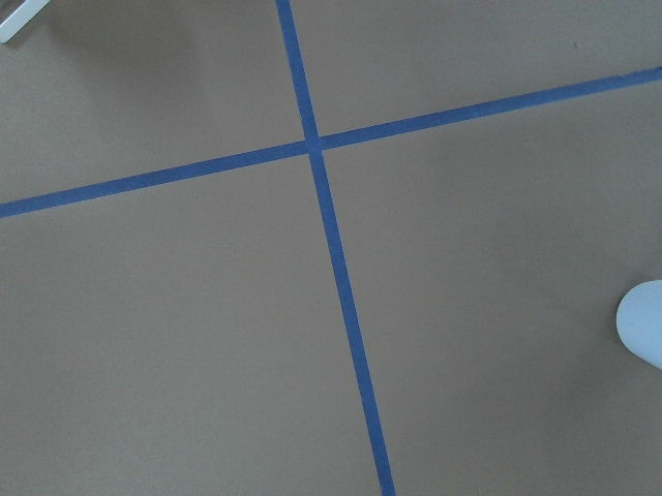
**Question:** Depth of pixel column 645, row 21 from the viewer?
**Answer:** I'd say 14.0in.

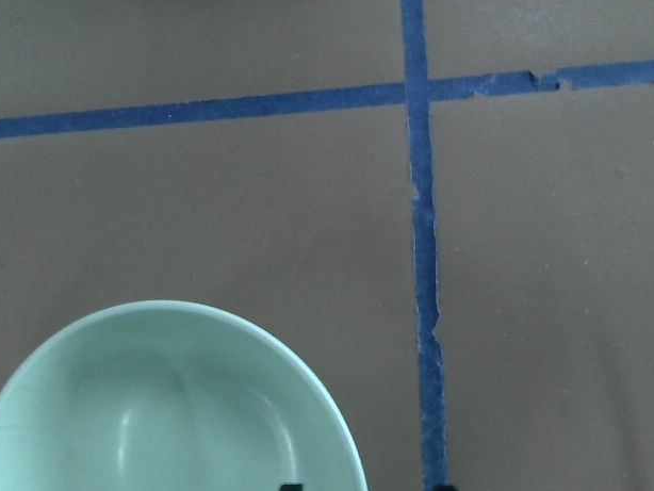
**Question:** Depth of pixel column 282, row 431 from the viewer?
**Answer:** I'd say 7.9in.

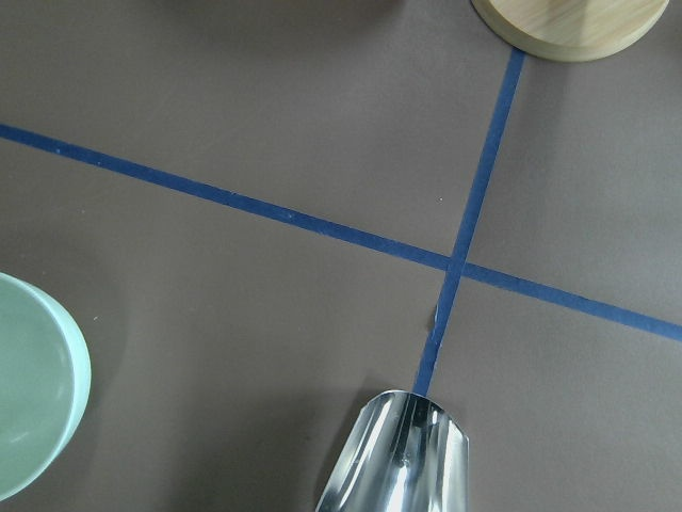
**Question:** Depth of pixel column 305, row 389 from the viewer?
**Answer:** I'd say 13.1in.

